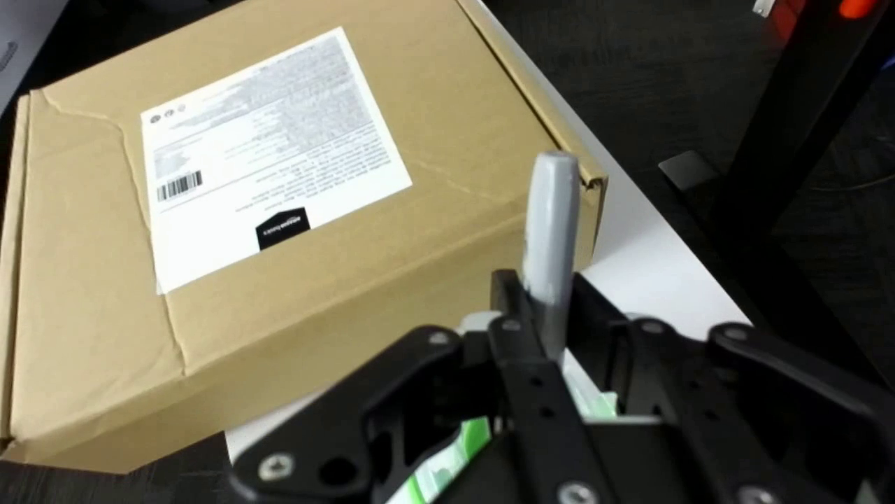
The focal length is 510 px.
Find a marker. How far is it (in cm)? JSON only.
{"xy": [552, 231], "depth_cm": 14.4}
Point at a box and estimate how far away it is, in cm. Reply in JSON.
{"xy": [447, 78], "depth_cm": 28.7}
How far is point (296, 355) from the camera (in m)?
0.253
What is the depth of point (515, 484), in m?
0.082
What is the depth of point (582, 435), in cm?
8.4
